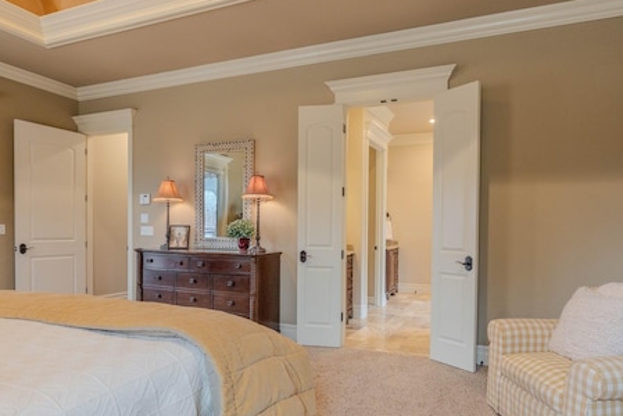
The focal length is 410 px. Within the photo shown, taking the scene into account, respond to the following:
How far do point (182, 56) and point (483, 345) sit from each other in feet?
12.8

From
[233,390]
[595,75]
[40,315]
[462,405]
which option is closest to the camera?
[233,390]

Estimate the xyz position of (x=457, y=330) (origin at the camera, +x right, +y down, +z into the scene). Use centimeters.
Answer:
(117, 99, 314)

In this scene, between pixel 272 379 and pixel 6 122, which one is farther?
pixel 6 122

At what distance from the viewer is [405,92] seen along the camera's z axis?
3.59 metres

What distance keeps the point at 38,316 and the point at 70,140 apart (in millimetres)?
3834

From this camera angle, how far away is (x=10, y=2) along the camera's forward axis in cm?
400

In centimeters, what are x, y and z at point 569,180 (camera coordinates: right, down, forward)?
(199, -21, 303)

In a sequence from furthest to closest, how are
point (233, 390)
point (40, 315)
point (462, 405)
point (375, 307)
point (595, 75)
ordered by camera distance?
point (375, 307) → point (595, 75) → point (462, 405) → point (40, 315) → point (233, 390)

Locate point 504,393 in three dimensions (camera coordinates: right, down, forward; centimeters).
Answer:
(113, 108, 224)

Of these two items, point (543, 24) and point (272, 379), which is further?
point (543, 24)

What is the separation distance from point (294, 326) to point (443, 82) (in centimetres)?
261

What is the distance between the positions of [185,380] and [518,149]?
296 centimetres

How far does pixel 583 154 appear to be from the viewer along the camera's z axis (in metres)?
3.00

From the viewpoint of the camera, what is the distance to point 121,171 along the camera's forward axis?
20.0 feet

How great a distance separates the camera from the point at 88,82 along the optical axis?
5145mm

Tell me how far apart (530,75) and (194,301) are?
3479 mm

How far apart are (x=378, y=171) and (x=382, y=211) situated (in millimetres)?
613

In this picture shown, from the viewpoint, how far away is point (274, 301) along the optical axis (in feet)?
13.0

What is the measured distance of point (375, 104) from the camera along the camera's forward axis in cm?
385

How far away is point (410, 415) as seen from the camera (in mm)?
2347

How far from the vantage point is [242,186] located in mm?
4322

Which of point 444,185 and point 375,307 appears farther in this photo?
point 375,307
